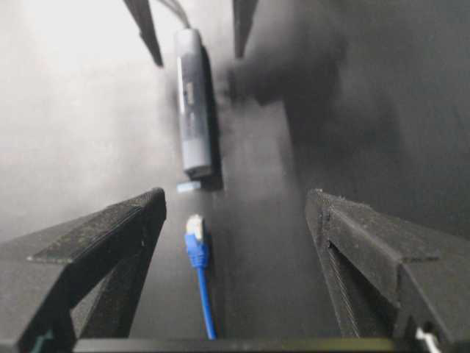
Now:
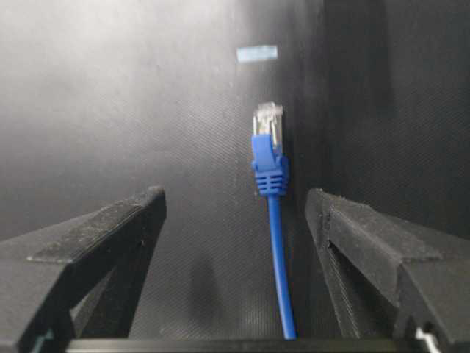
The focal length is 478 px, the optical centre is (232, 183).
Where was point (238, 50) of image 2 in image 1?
[176, 186]
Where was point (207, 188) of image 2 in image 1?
[162, 266]
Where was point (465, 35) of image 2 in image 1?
[300, 168]
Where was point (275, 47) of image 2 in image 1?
[197, 182]
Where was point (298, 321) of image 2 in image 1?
[217, 337]
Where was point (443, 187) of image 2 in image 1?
[293, 253]
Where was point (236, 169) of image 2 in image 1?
[178, 254]
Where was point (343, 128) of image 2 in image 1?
[237, 225]
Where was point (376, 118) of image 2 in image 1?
[254, 218]
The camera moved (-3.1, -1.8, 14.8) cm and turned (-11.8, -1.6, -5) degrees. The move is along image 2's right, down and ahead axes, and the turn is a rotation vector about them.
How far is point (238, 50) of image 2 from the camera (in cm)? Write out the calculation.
Same point in image 1: (176, 186)
Lens distortion: small
Corrected for the turn = (176, 186) rotated by (11.8, 1.6, 5) degrees = (193, 82)
Disparity in x = 193 - 238 = -45 px
Pixels from centre = 193 - 232 = -39 px
Depth = (focal length * move right - pixels from centre * move ahead) / disparity = (478 * (-3.1) - (-39) * 14.8) / (-45) = (-1481.8 - (-577.2)) / (-45) = -904.6 / (-45) = 20.1 cm
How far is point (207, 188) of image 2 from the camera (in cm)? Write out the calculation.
Same point in image 1: (162, 266)
Lens distortion: small
Corrected for the turn = (162, 266) rotated by (11.8, 1.6, 5) degrees = (174, 161)
Disparity in x = 174 - 207 = -33 px
Pixels from centre = 174 - 232 = -58 px
Depth = (focal length * move right - pixels from centre * move ahead) / disparity = (478 * (-3.1) - (-58) * 14.8) / (-33) = (-1481.8 - (-858.4)) / (-33) = -623.4 / (-33) = 18.9 cm
